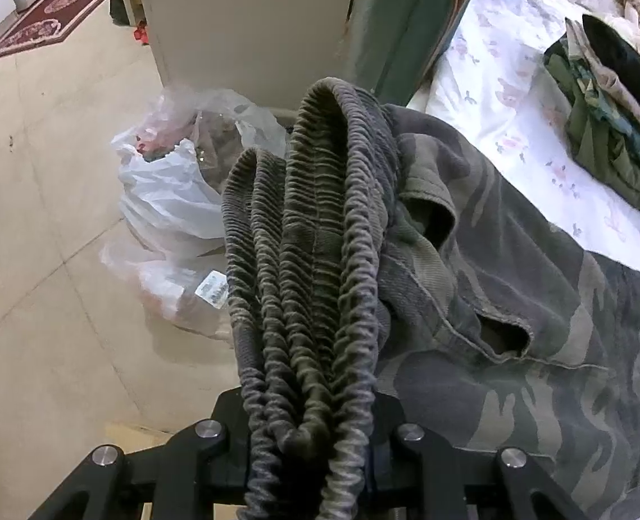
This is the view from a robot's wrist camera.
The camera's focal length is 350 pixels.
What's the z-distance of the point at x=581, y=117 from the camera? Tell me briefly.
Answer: The camera depth at the point at x=581, y=117 is 12.3 inches.
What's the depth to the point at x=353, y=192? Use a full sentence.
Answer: Seen from the camera, the point at x=353, y=192 lies at a depth of 4.0 inches.
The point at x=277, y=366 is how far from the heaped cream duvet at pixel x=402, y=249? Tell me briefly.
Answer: I can't see the heaped cream duvet here.
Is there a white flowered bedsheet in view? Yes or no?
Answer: Yes.
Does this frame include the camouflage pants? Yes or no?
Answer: Yes.
